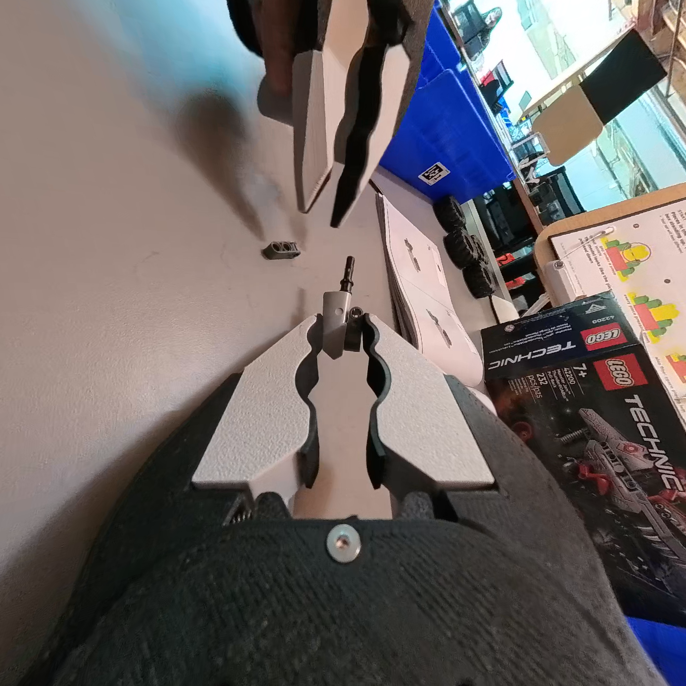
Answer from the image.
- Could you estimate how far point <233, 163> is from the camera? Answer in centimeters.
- 17.3 cm
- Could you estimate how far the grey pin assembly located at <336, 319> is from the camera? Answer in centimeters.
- 14.8 cm
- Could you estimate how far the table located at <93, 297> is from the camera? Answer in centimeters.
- 10.3 cm
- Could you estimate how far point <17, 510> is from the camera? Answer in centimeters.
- 7.6 cm
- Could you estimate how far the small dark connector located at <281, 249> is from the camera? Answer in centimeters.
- 16.9 cm
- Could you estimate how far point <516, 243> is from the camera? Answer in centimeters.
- 204.2 cm
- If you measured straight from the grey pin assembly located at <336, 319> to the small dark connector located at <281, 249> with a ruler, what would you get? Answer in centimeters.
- 5.8 cm
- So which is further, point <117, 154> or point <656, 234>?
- Point <656, 234>
